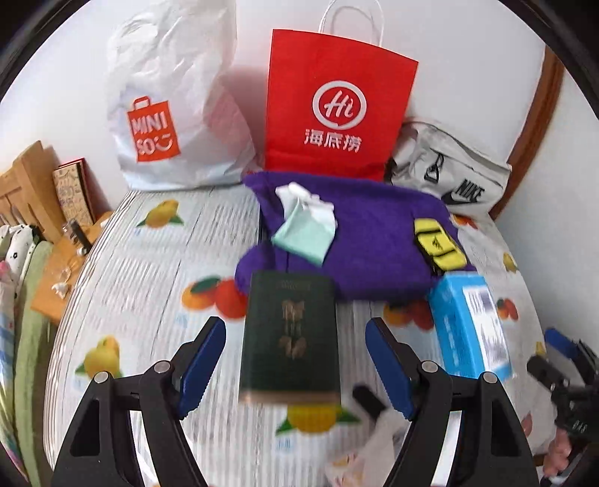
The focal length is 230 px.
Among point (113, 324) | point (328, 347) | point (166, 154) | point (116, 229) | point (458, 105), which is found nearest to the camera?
point (328, 347)

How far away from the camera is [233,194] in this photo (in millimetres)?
367

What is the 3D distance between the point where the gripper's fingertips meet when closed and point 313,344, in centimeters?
5.8

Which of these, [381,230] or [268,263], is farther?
[381,230]

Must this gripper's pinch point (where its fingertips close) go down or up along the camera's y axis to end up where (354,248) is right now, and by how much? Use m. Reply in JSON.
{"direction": "up", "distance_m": 0.051}

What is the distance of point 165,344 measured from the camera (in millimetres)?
210

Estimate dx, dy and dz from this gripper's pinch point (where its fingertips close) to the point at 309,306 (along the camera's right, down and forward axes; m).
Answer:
(0.012, 0.005, 0.066)

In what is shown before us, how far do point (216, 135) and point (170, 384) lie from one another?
0.316 meters

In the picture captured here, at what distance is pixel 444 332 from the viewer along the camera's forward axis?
242 mm

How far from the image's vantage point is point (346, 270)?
11.60 inches

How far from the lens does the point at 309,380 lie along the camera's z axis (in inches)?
6.23

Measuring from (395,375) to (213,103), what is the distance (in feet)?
1.108

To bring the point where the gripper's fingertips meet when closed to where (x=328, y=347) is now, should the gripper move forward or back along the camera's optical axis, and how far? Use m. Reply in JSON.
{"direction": "forward", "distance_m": 0.045}

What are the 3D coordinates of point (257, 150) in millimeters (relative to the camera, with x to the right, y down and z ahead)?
(-72, -207, 396)

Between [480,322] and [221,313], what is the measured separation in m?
0.312

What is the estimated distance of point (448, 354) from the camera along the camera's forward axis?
22.7 cm

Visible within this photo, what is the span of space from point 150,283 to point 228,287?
105 millimetres

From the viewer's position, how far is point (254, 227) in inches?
12.89

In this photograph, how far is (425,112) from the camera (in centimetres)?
39.0

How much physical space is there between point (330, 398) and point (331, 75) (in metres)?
0.395

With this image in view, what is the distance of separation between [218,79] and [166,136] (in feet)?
0.344

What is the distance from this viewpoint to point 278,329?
18.0 centimetres

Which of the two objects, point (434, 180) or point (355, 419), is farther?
point (434, 180)

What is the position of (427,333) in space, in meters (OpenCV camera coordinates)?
(0.174, 0.096, 0.258)

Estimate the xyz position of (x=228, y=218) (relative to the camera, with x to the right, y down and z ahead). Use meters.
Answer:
(-0.102, -0.063, 0.332)

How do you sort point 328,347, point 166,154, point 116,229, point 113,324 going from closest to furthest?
point 328,347 → point 113,324 → point 166,154 → point 116,229

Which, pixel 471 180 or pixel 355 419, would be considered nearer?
pixel 355 419
